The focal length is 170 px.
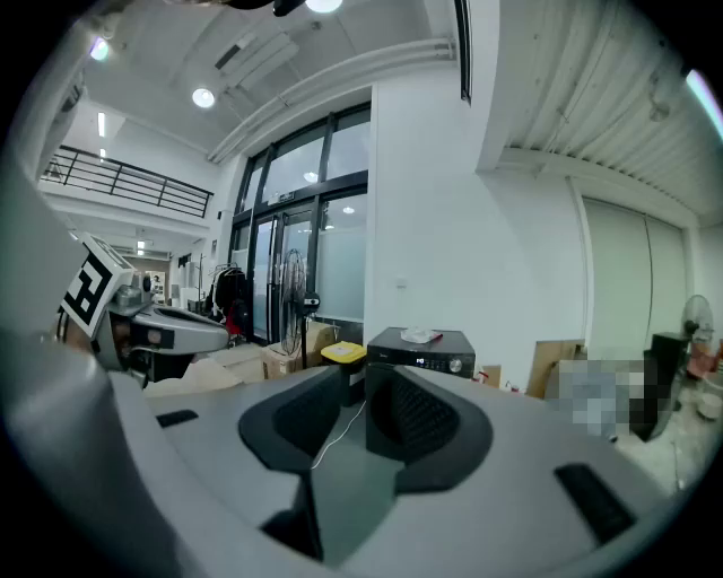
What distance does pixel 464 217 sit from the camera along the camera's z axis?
1418mm

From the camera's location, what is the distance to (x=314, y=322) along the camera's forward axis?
2.10 meters

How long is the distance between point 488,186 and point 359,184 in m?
1.57

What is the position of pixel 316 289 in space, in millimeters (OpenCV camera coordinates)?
(-707, 65, 2419)

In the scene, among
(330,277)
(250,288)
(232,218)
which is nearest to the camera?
(330,277)

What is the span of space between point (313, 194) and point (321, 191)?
15.6cm

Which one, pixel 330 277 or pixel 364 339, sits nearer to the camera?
pixel 364 339

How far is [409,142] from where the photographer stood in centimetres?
162.0

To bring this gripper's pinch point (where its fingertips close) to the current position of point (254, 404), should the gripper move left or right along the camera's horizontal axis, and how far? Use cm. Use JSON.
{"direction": "left", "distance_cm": 3.1}

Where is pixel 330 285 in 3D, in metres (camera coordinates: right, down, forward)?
(-0.486, -0.001, 2.325)

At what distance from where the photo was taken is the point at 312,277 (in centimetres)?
238.2

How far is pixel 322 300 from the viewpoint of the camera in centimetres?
237.0

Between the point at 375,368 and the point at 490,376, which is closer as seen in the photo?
the point at 375,368

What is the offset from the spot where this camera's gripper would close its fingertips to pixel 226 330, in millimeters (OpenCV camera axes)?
(-150, -2, 51)

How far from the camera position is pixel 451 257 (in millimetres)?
1471

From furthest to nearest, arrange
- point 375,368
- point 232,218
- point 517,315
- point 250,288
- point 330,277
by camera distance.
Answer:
1. point 232,218
2. point 250,288
3. point 330,277
4. point 517,315
5. point 375,368

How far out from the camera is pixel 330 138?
8.200 feet

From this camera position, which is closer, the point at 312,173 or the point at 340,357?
the point at 340,357

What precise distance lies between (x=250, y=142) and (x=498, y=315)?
5814mm

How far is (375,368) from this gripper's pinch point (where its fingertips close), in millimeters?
921

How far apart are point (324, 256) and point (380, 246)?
0.98 m

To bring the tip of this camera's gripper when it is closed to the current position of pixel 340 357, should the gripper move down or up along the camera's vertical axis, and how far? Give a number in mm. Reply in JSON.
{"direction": "down", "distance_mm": 601}

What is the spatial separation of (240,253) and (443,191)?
398.7 cm

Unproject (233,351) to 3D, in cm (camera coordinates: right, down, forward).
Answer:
(-235.0, 118.5, 246.4)

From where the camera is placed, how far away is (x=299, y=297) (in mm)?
1227

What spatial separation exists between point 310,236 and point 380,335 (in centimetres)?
194.0

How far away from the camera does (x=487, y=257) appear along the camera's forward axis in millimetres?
1346
